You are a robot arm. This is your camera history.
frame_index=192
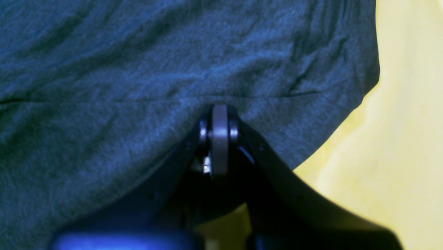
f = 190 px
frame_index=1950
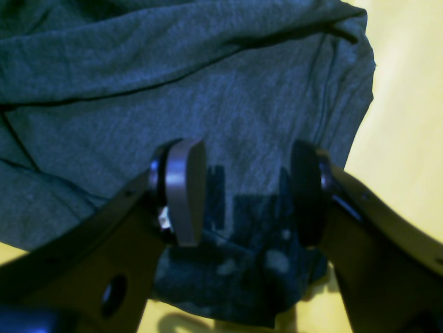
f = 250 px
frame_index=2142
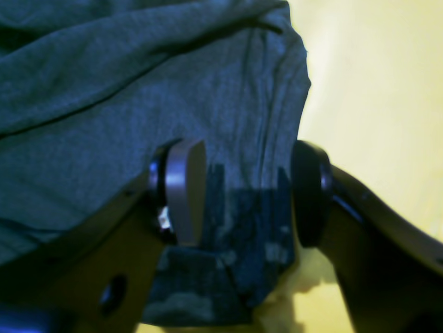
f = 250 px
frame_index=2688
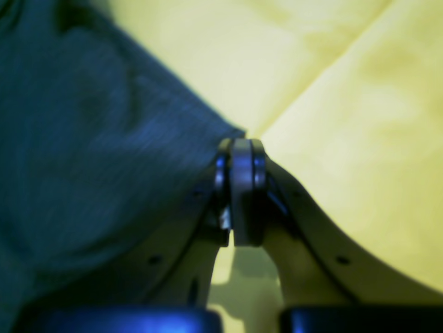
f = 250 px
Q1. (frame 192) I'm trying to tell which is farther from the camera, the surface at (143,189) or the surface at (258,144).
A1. the surface at (258,144)

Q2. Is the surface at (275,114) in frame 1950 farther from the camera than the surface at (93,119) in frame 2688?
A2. no

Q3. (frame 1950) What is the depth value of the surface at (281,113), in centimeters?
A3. 13.5 centimeters

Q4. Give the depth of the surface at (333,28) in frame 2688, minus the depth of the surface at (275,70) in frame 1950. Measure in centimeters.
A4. 6.4 centimeters

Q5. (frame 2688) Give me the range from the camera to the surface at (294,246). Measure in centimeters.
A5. 7.0 centimeters

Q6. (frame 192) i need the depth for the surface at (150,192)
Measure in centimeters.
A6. 5.8 centimeters

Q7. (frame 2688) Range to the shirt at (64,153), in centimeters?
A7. 21.8 centimeters

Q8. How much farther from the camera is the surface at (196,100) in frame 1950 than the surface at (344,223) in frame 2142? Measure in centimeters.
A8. 6.7 centimeters

